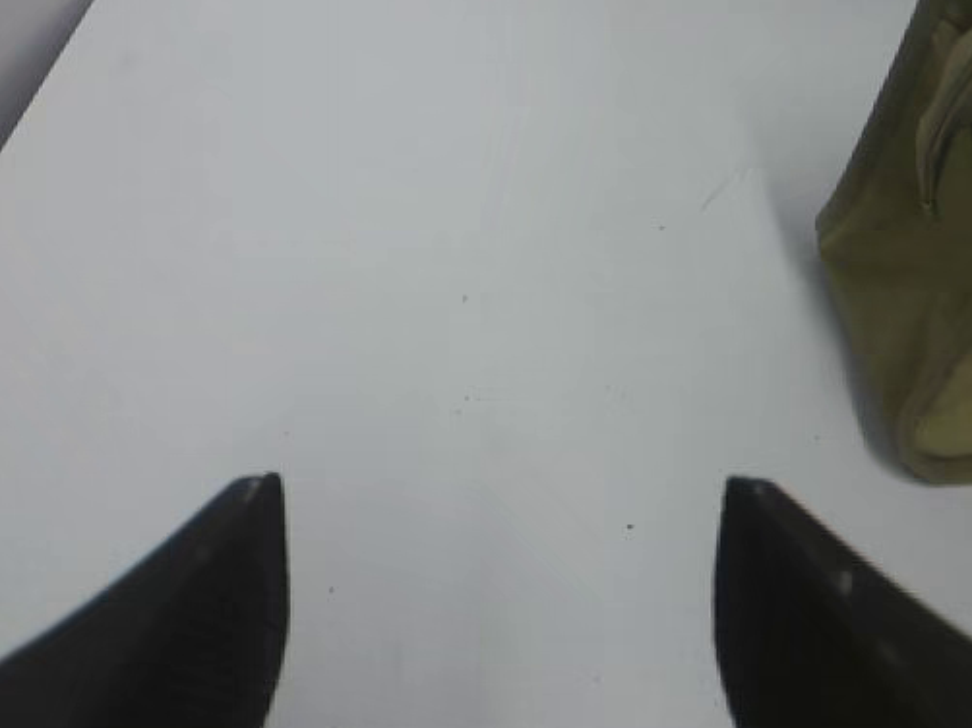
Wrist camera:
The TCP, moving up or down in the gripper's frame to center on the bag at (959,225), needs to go 4.1cm down.
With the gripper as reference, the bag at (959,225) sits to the right.
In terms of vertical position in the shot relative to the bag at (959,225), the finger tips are further down.
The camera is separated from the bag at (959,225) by 40.5cm.
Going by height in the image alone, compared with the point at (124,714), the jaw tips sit higher.
